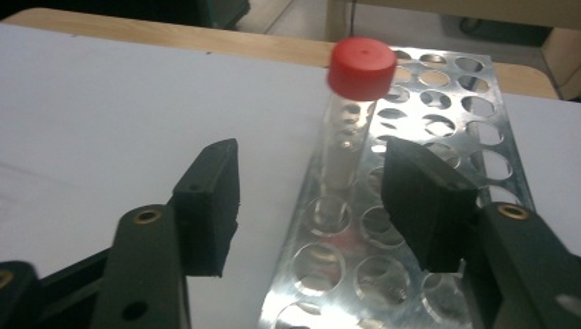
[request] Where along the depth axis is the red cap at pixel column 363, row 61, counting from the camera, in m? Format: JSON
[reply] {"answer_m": 0.090}
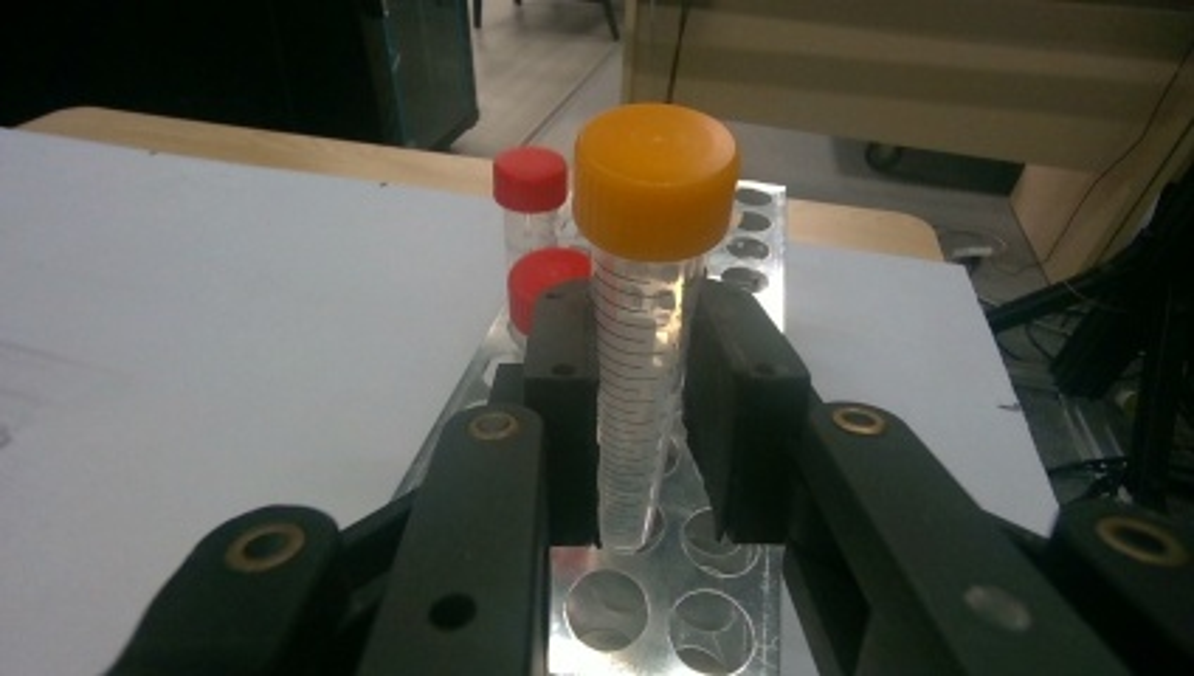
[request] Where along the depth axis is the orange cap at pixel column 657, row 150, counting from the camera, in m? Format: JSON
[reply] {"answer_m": 0.069}
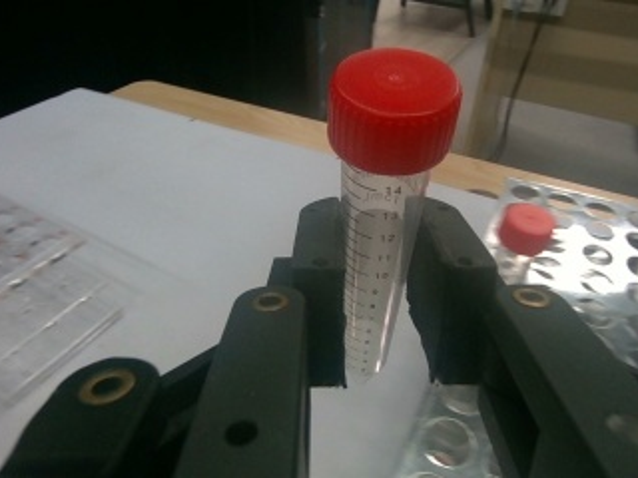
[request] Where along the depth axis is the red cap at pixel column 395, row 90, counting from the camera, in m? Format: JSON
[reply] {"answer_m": 0.063}
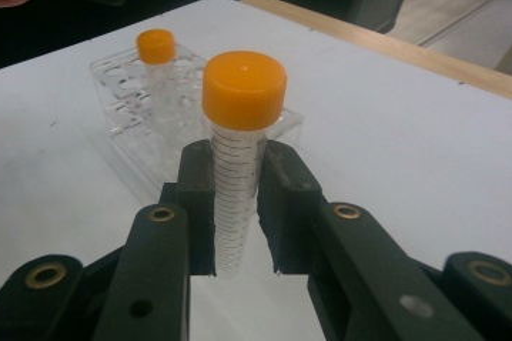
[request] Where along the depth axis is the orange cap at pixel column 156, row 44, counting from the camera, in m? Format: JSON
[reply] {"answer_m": 0.164}
